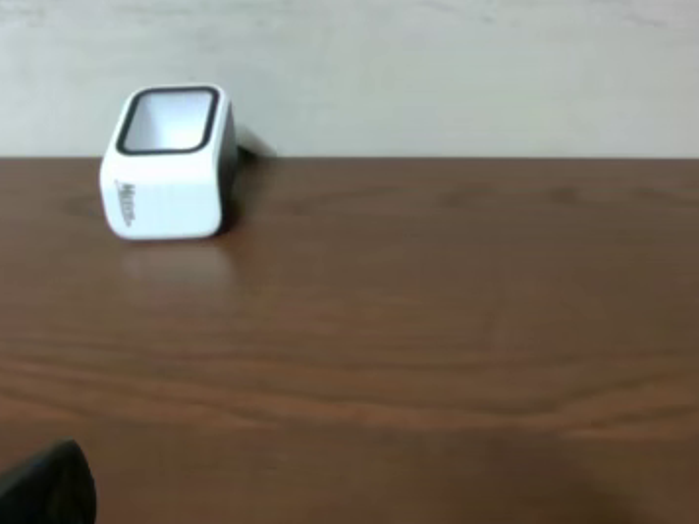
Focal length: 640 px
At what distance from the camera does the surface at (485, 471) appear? 0.295 m
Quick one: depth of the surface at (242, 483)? 0.303 m
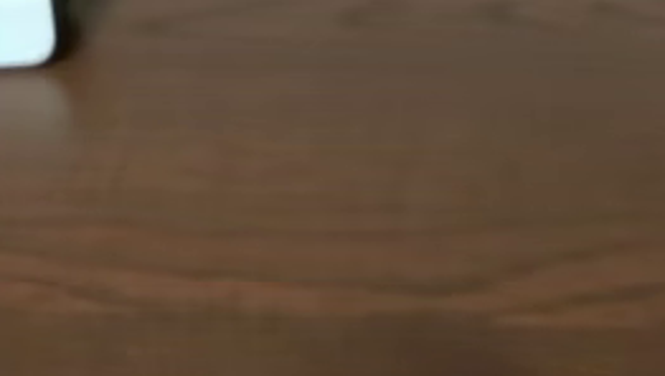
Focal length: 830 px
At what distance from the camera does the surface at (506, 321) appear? 0.328 m
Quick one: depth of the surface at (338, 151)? 0.413 m
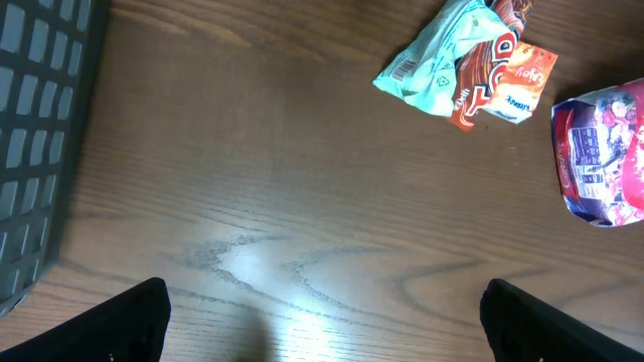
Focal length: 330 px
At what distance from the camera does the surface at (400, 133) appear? 0.345 m
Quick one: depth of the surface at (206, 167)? 0.332 m
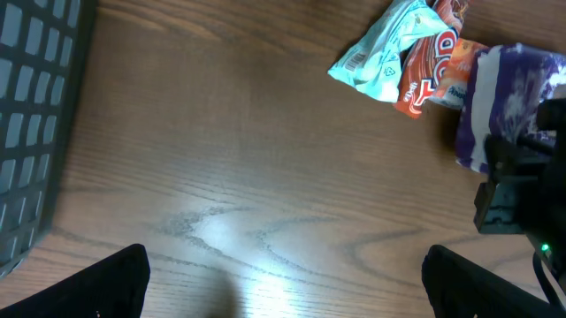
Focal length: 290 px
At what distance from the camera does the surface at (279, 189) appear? 0.346 m
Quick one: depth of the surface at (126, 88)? 0.321 m
